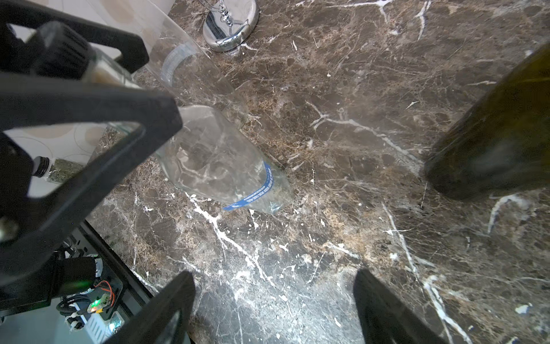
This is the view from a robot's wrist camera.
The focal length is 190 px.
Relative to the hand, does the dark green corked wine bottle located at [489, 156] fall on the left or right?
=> right
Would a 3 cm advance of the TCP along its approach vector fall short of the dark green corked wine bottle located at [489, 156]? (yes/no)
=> yes
